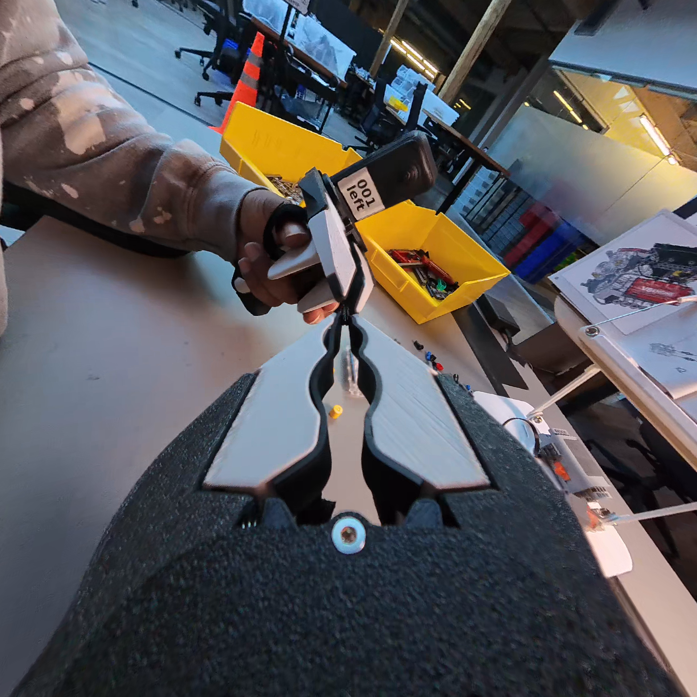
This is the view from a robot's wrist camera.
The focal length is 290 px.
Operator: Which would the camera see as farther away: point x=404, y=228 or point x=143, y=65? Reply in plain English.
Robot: My answer is point x=143, y=65.
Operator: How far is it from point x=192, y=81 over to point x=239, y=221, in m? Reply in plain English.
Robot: Around 3.93 m.
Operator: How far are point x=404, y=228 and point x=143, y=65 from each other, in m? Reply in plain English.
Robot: My estimate is 3.49 m.
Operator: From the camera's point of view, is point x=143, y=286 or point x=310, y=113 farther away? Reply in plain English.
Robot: It's point x=310, y=113.
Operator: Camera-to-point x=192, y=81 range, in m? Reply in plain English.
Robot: About 2.89 m.
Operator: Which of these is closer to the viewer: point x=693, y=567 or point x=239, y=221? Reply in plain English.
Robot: Point x=239, y=221 sits closer.
